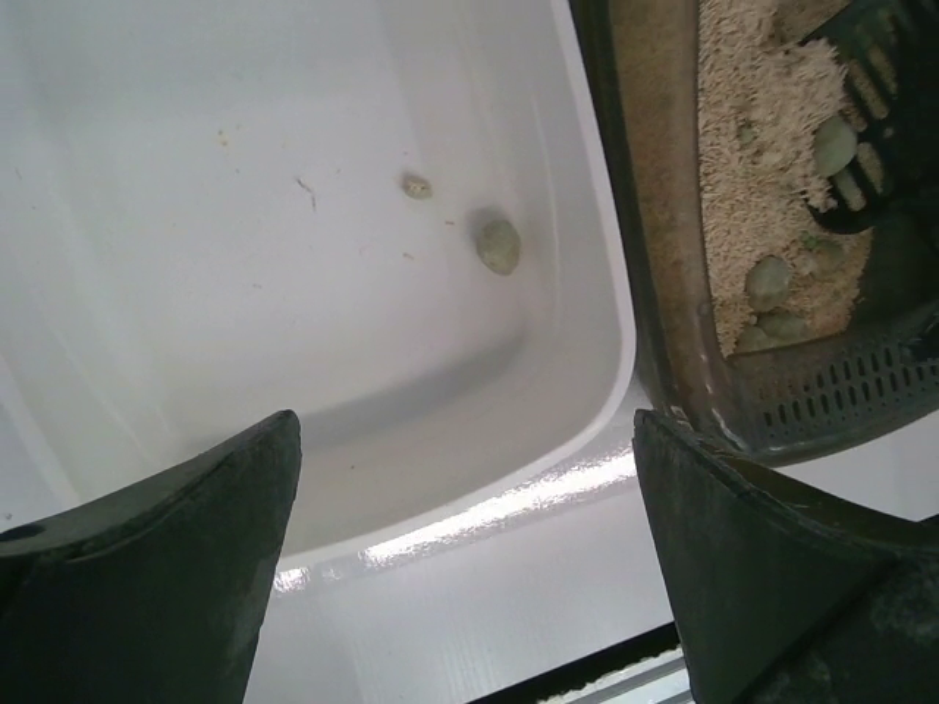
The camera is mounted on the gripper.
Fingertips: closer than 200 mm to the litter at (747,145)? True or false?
false

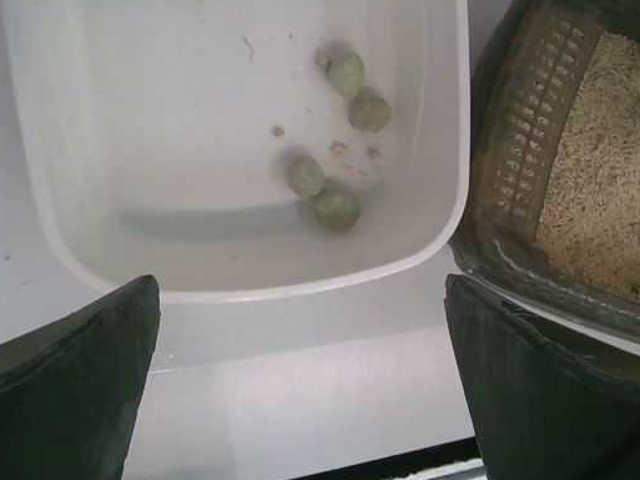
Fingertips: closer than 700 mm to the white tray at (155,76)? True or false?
true

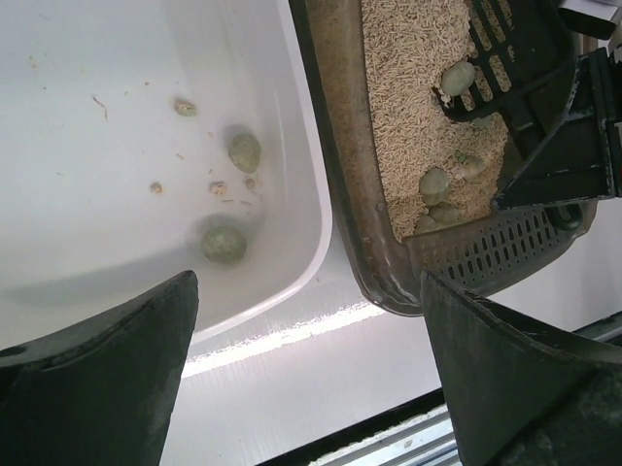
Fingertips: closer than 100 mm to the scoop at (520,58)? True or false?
false

